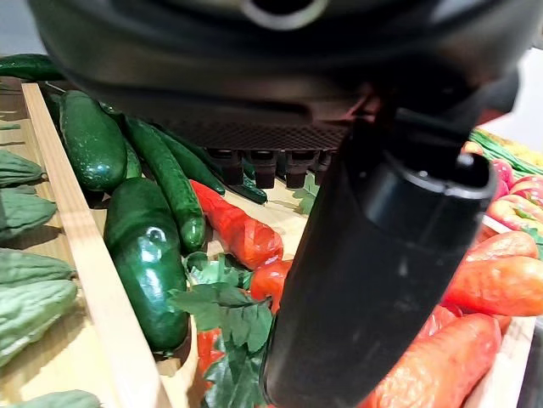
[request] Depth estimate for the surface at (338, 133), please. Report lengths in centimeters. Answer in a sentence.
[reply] The surface at (338, 133) is at a depth of 6.8 cm.
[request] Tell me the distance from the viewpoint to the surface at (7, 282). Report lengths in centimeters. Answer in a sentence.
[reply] The distance from the camera to the surface at (7, 282) comes out to 12.8 cm.
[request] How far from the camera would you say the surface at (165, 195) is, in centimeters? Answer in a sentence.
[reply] The estimated depth of the surface at (165, 195) from the camera is 25.5 cm.
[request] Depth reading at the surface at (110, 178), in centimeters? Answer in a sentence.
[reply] The distance from the camera to the surface at (110, 178) is 23.6 cm.
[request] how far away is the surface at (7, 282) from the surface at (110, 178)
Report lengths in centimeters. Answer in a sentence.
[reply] The surface at (110, 178) and the surface at (7, 282) are 12.9 cm apart.
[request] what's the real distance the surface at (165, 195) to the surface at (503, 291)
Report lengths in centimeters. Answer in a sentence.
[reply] The distance separating the surface at (165, 195) and the surface at (503, 291) is roughly 28.7 cm.
